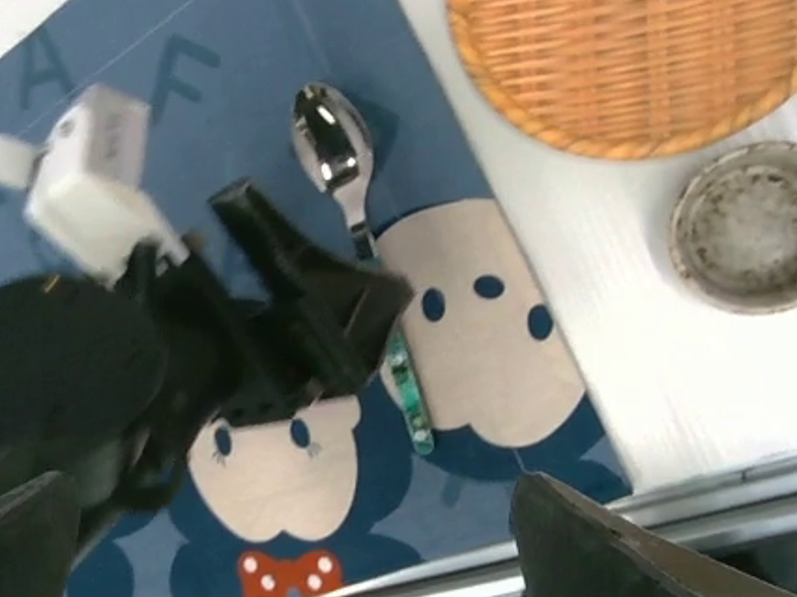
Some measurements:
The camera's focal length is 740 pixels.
nearest fingertip candidate the blue cartoon-print cloth placemat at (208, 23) vs the spoon: the spoon
required lateral move for the wicker coaster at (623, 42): right
gripper approach offset of the wicker coaster: 10 in
